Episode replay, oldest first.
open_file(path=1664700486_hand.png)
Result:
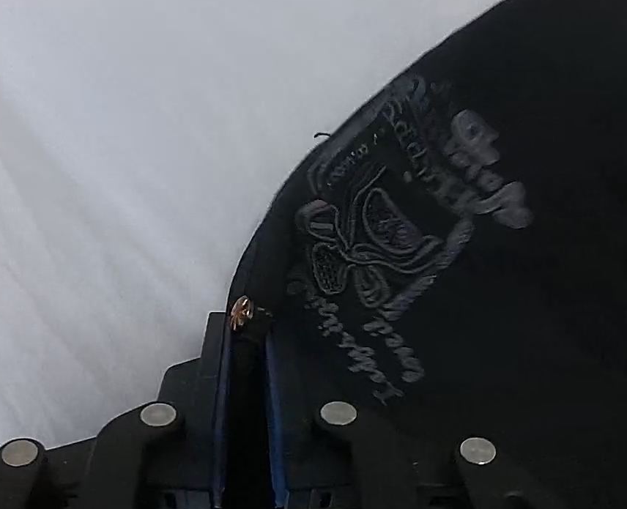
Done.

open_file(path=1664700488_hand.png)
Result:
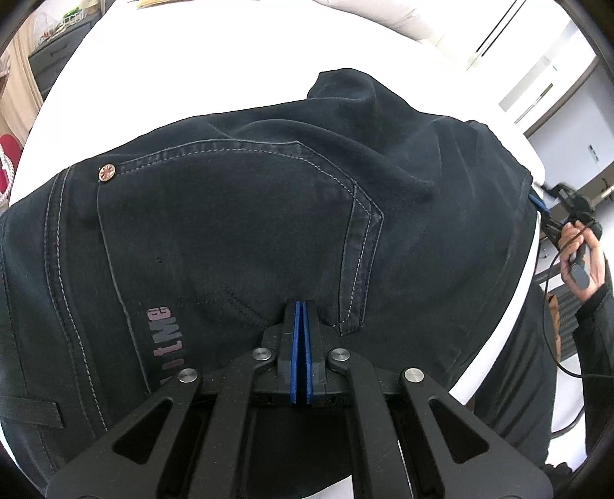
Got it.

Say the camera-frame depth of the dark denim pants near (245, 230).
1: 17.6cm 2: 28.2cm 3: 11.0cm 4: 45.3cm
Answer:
3
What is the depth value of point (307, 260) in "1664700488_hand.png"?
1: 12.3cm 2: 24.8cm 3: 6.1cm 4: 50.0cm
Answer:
1
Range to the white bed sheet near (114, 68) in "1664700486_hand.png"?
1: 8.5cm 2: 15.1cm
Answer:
2
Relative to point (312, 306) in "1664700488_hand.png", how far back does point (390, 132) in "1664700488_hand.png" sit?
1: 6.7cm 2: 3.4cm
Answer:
1
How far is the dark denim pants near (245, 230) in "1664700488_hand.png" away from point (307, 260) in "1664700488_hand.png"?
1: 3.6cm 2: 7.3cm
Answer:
1
